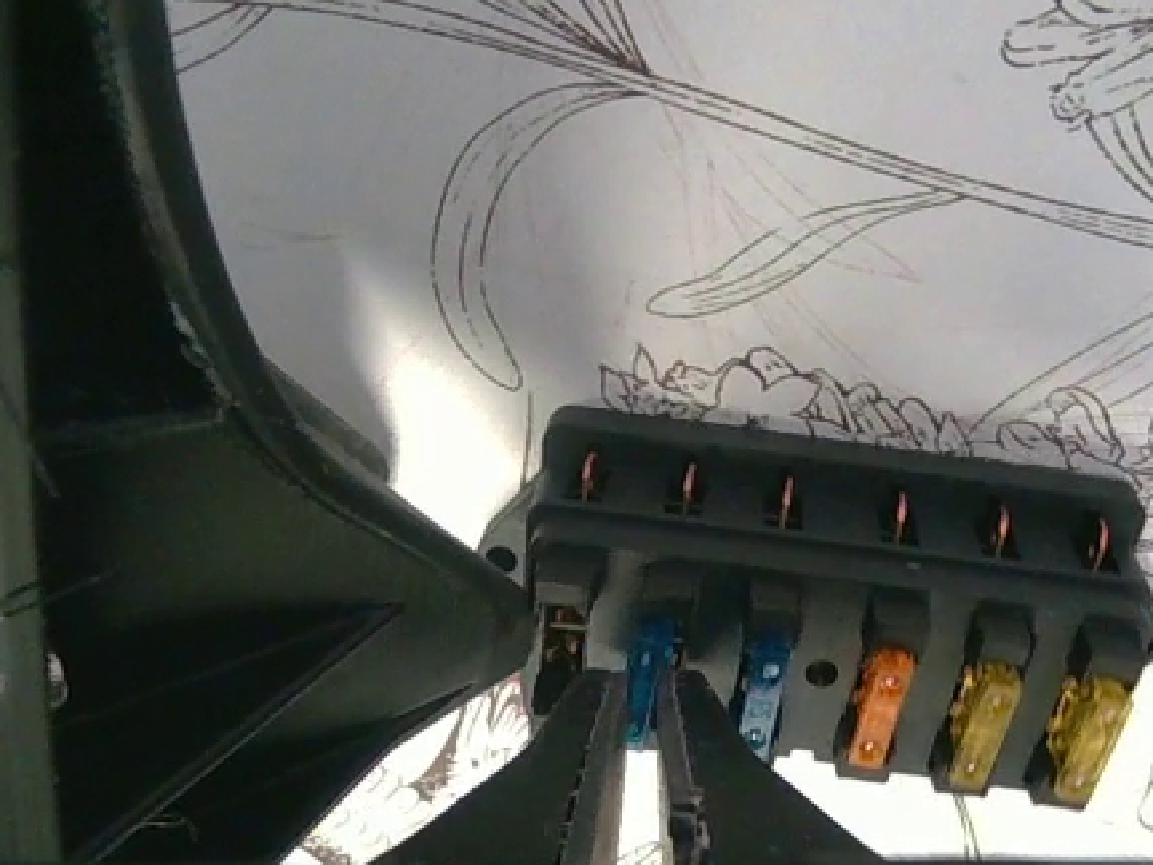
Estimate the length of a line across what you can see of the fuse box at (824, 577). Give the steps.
Real size ≈ 4.9 cm
Endpoints: (801, 749), (843, 445)
Apparent size = √((843 − 801)² + (749 − 445)²) = 307 px
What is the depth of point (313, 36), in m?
0.14
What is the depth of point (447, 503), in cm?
18.1
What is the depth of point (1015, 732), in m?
0.17
